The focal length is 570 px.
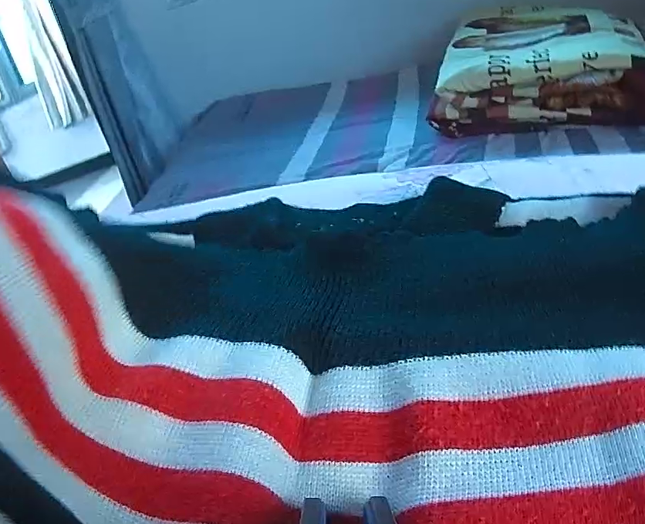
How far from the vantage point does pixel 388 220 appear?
0.282 meters

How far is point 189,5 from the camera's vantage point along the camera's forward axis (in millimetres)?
1612

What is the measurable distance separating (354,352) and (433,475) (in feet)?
0.209

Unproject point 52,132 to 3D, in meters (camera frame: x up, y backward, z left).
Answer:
(0.899, -3.355, 1.717)

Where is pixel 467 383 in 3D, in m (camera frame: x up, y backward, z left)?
(-0.037, -0.171, -0.045)

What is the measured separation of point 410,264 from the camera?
23.8 centimetres

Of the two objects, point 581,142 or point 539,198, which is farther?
point 581,142

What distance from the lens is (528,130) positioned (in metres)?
1.007

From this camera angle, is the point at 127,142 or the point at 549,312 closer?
the point at 549,312

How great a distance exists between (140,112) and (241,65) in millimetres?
336

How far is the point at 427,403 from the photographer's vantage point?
16.6 cm

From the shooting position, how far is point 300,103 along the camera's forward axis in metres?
1.529

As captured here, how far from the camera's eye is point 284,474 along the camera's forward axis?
16.1cm

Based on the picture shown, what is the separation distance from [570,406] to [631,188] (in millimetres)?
154

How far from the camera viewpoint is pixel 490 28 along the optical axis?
1.263 meters

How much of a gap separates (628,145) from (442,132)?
0.355 metres

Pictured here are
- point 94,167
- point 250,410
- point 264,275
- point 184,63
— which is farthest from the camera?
point 94,167

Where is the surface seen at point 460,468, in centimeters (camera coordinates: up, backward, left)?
(-5.5, -14.5, -3.7)

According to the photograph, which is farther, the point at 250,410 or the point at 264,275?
the point at 264,275

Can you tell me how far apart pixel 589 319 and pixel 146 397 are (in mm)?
160

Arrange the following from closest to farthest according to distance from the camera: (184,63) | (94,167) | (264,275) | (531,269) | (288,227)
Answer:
1. (531,269)
2. (264,275)
3. (288,227)
4. (184,63)
5. (94,167)

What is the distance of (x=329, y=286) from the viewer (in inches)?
9.31

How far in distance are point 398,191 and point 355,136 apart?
92.8cm
